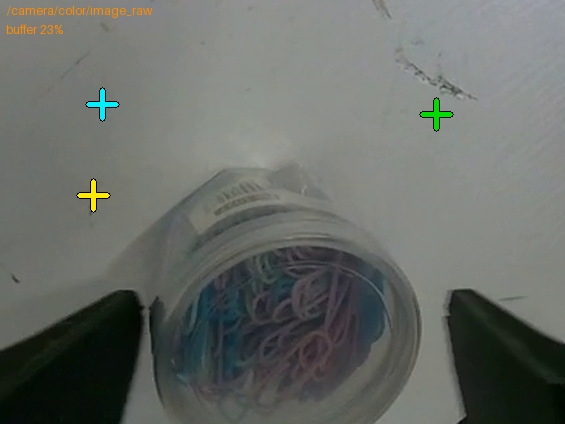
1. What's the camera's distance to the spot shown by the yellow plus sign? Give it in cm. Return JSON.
{"value_cm": 16.1}
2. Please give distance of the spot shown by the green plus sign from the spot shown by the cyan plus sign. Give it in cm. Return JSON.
{"value_cm": 8.9}
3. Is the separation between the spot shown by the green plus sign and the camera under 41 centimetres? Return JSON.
{"value": true}
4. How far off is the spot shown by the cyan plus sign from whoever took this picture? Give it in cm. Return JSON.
{"value_cm": 15.2}
